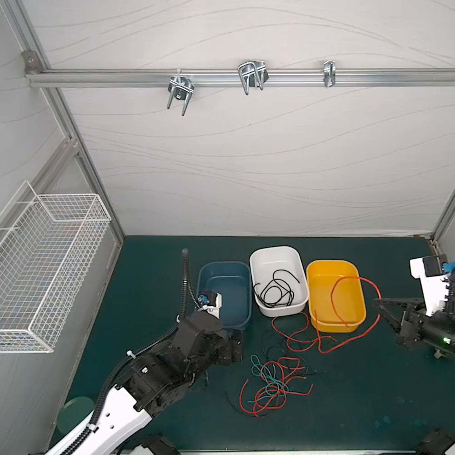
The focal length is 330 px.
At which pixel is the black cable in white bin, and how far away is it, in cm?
(279, 293), 106.8 cm
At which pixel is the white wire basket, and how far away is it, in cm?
(16, 290), 69.1 cm
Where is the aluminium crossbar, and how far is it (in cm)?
(34, 77), 78.0 cm
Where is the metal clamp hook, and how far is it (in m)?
(180, 87), 0.811 m
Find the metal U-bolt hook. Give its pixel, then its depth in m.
(252, 74), 0.780 m
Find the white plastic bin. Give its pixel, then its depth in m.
(279, 275), 1.117 m
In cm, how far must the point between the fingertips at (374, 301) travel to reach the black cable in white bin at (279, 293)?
48.8
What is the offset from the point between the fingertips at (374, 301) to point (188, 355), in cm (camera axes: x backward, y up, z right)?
8.2, -7.6, -32.0
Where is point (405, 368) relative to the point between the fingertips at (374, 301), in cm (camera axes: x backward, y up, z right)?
-31.2, -21.6, 18.6
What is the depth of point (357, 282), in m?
1.028
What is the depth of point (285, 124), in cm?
93.2
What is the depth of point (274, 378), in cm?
88.8
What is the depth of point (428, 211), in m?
1.197
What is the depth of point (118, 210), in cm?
116.5
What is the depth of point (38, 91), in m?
0.826
